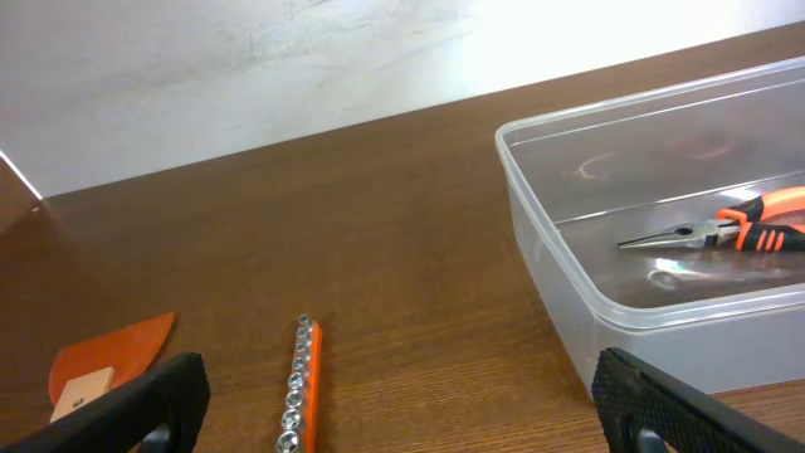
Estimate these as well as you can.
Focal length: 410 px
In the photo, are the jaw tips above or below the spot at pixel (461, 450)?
Above
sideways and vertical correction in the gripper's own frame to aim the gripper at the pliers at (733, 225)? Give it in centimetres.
23.9 centimetres right; 5.6 centimetres down
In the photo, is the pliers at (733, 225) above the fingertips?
Yes
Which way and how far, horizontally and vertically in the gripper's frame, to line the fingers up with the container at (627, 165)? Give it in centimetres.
17.5 centimetres right; 2.4 centimetres down
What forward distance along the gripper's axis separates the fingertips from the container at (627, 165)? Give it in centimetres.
Approximately 23.7 centimetres
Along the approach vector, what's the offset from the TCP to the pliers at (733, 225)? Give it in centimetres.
Approximately 19.4 centimetres
